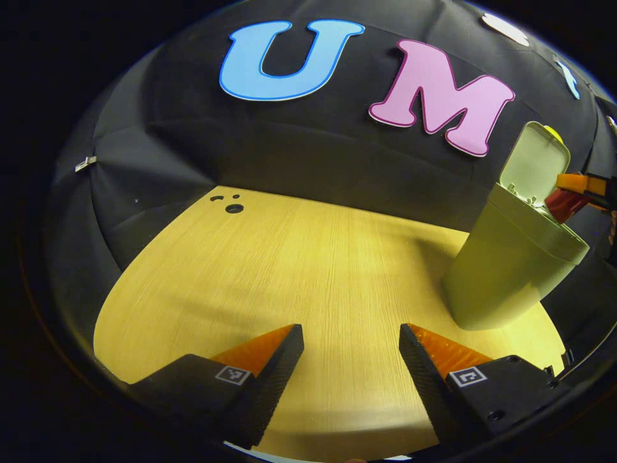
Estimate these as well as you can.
Find the depth of the spot at (319,170). Round it.

Around 0.56 m.

Which one is farther, camera-wise: the spot at (463,142) or the spot at (294,191)?

It's the spot at (294,191).

Taking depth into account, what's the distance between the spot at (230,100) and the spot at (335,362)? Round it.

~0.69 m

How far into the scene is the spot at (335,362), counting from the camera? Round it.

Maybe 0.24 m.

The spot at (470,272) — depth? Round it.

About 0.30 m from the camera.

I need the actual distance from the spot at (294,191) to the spot at (470,272), not the on-screen one. Round it.

Roughly 0.54 m in a straight line.

